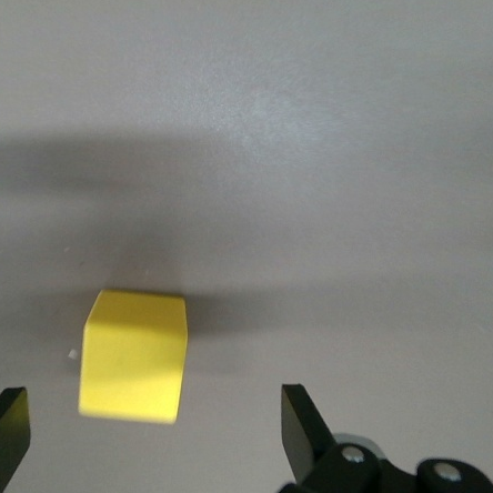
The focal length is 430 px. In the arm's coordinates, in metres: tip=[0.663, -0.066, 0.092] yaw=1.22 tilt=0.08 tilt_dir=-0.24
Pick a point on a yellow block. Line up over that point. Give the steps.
Yellow block: at (134, 340)
Spot straight below the gripper: (159, 340)
Gap right in the image ≈ -0.013 m
Gap up in the image ≈ 0.001 m
Image right, in the arm's axes = (cos(yaw), sin(yaw)) = (cos(1.22), sin(1.22)) = (0.344, 0.939)
Image up, in the arm's axes = (-sin(yaw), cos(yaw)) = (-0.939, 0.344)
Move = gap right × image right + gap up × image up = -0.013 × (0.344, 0.939) + 0.001 × (-0.939, 0.344) = (-0.005, -0.012) m
Goal = tip + move = (0.663, -0.066) + (-0.005, -0.012) = (0.658, -0.078) m
Length of the move = √((-0.005)² + (-0.012)²) = 0.013 m
Already lined up (within 0.02 m)? 0.013 < 0.02, so yes
